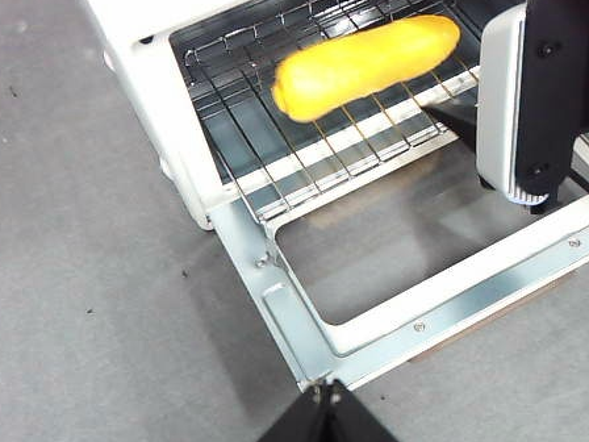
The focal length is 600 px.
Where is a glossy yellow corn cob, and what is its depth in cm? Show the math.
Location: (347, 67)
Opposite edges: (274, 99), (454, 22)
Size in pixels = √((454 - 274)² + (99 - 22)²) = 196 px
True size ≈ 13.4 cm
Depth = focal length × true size / size in pixels = 600 × 13.4 / 196 = 41.0 cm
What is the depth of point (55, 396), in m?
0.415
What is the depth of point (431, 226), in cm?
45.7
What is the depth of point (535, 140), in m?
0.234
